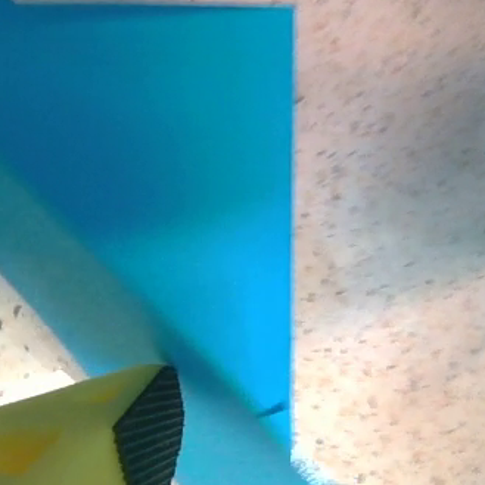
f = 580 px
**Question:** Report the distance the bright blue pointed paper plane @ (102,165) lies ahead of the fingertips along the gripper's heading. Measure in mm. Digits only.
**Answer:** 41

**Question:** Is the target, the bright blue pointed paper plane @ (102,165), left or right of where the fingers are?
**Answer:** left

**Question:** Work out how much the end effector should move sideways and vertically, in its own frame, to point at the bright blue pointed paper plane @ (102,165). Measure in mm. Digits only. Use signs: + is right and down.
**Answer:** -50, -21

